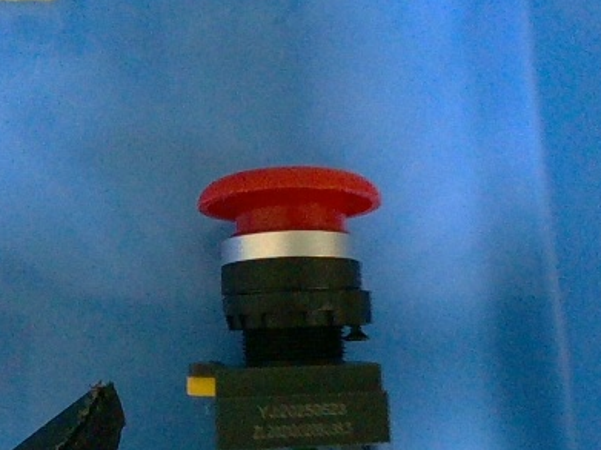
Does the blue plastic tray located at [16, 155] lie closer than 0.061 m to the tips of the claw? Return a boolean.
False
